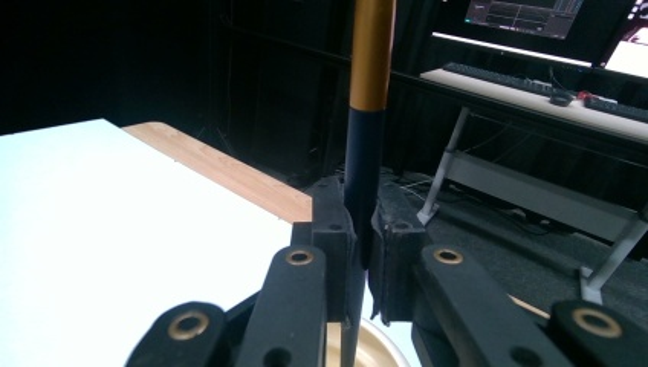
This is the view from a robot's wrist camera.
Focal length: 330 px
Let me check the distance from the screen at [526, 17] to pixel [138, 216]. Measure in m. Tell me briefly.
Roughly 1.451 metres in a straight line.
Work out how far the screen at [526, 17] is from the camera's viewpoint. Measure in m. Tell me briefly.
I'd estimate 1.232 metres.
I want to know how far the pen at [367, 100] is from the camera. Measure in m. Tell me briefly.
0.078 metres.
